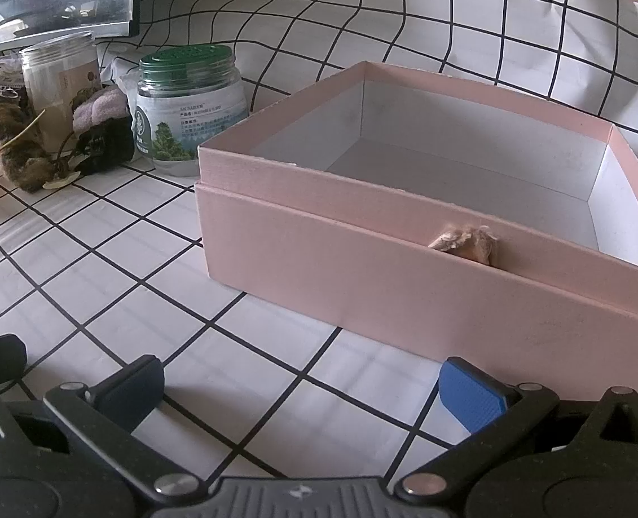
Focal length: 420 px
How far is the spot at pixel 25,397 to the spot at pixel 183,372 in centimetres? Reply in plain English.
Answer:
The distance from the spot at pixel 25,397 to the spot at pixel 183,372 is 7.1 cm.
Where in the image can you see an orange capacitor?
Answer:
I don't see any orange capacitor in this image.
